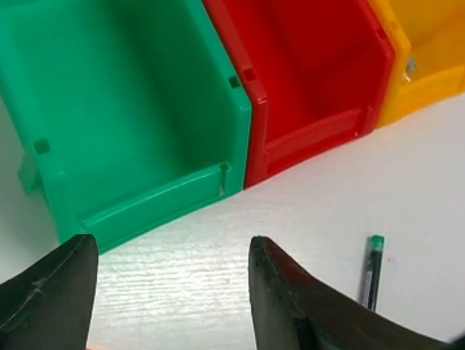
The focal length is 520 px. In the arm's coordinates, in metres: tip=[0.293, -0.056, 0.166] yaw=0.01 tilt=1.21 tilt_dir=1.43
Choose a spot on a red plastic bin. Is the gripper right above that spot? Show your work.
Red plastic bin: at (310, 48)
Spot straight below the gripper: (75, 297)
Gap right in the picture ≈ 0.156 m
Gap up in the picture ≈ 0.182 m
Picture right, in the arm's axes = (cos(yaw), sin(yaw)) = (cos(0.01), sin(0.01)) = (1.000, 0.010)
Picture up, in the arm's axes = (-sin(yaw), cos(yaw)) = (-0.010, 1.000)
Move = gap right · picture right + gap up · picture up = 0.156 · (1.000, 0.010) + 0.182 · (-0.010, 1.000) = (0.154, 0.184) m
New position = tip + move = (0.293, -0.056) + (0.154, 0.184) = (0.447, 0.128) m
Length of the move = √(0.154² + 0.184²) = 0.240 m
Lined up (within 0.02 m)? 0.240 ≥ 0.02, so no
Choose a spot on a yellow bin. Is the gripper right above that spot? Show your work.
Yellow bin: at (431, 1)
Spot straight below the gripper: (75, 297)
Gap right in the picture ≈ 0.262 m
Gap up in the picture ≈ 0.237 m
Picture right, in the arm's axes = (cos(yaw), sin(yaw)) = (cos(0.01), sin(0.01)) = (1.000, 0.010)
Picture up, in the arm's axes = (-sin(yaw), cos(yaw)) = (-0.010, 1.000)
Move = gap right · picture right + gap up · picture up = 0.262 · (1.000, 0.010) + 0.237 · (-0.010, 1.000) = (0.260, 0.240) m
New position = tip + move = (0.293, -0.056) + (0.260, 0.240) = (0.553, 0.184) m
Length of the move = √(0.260² + 0.240²) = 0.354 m
Lined up (within 0.02 m)? 0.354 ≥ 0.02, so no
